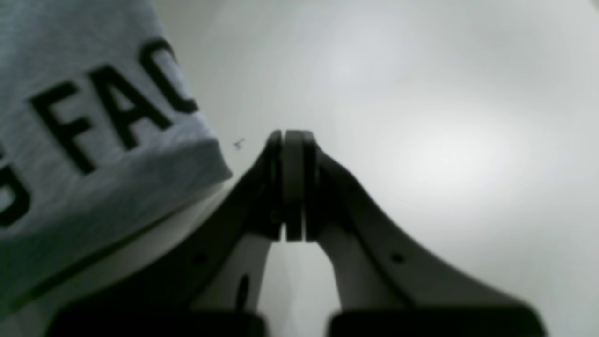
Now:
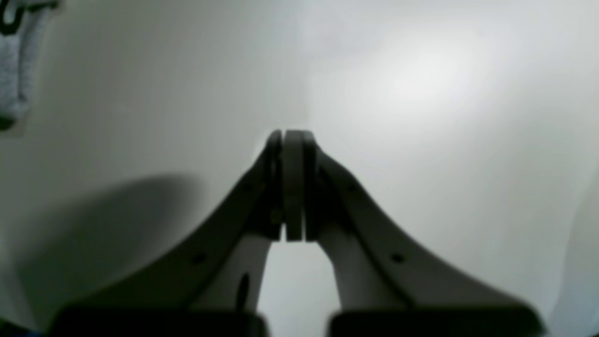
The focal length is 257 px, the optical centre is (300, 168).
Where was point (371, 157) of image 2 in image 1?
out of view
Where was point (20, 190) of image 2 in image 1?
out of view
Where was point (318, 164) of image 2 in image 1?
on the gripper
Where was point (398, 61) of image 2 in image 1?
hidden
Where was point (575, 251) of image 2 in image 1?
out of view
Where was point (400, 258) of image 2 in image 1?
on the gripper
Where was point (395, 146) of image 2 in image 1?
out of view
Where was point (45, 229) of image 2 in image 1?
out of view
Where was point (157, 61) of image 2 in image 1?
hidden
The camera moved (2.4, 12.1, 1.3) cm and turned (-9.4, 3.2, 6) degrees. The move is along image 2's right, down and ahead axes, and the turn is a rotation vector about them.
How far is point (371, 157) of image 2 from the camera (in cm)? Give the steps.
Match in image 1: out of view, so can't triangulate
Depth ≈ 18.4 cm
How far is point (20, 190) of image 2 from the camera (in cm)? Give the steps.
Match in image 1: out of view, so can't triangulate
Depth ≈ 12.8 cm
